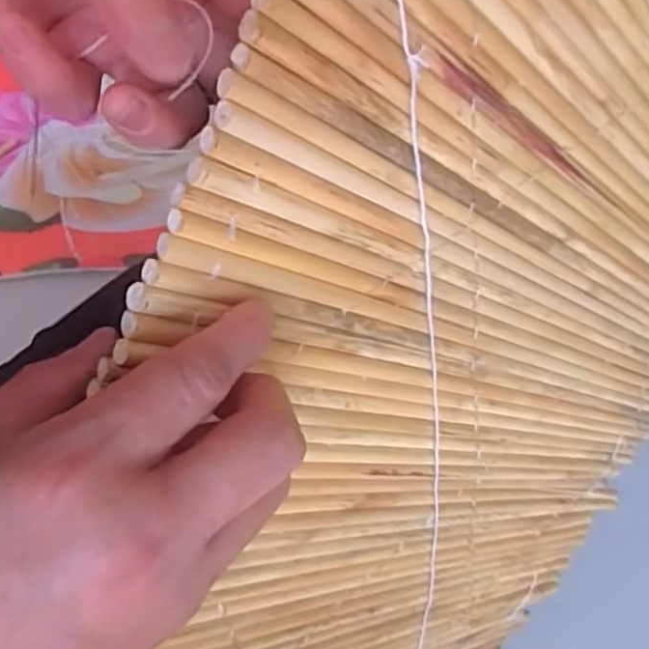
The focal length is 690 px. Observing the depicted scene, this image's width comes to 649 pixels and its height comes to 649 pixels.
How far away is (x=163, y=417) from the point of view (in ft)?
0.554

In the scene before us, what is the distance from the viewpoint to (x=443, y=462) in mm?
342

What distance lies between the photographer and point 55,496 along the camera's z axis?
0.500 feet

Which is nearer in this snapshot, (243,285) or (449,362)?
(243,285)

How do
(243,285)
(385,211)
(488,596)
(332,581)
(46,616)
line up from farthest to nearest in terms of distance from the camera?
1. (488,596)
2. (332,581)
3. (385,211)
4. (243,285)
5. (46,616)

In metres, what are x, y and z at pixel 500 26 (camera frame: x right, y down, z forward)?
(0.061, -0.102, 0.236)

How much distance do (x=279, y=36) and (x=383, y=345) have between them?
12.5 cm

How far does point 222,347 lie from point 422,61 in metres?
0.106

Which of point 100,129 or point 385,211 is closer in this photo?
point 385,211

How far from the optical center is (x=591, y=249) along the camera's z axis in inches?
13.46

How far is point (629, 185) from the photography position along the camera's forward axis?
1.102 ft

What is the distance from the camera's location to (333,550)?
311 millimetres

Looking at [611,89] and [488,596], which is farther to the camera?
[488,596]

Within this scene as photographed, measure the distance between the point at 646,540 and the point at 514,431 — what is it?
14.50 inches

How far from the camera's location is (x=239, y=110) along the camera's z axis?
187mm

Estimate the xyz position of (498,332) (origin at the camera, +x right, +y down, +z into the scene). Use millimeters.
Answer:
(83, 4, 322)

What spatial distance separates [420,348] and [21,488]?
0.173 m

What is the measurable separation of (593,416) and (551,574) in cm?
17.2

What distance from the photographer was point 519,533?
1.506 ft

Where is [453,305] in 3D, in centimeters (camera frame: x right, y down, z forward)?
(5.4, -0.8, 28.8)

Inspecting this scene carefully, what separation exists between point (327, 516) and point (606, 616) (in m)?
0.461

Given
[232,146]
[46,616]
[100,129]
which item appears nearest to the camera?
[46,616]

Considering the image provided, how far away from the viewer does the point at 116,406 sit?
16.6cm
